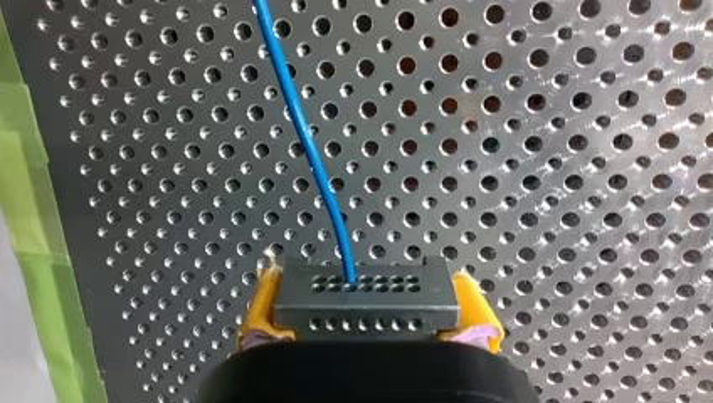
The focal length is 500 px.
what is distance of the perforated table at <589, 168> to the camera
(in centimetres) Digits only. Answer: 24.9
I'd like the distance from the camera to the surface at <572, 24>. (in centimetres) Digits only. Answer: 22.6
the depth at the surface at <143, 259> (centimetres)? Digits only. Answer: 31.8
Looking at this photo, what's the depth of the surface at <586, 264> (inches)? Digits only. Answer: 10.6
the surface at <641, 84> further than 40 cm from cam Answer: no
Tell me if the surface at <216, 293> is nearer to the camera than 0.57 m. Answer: yes
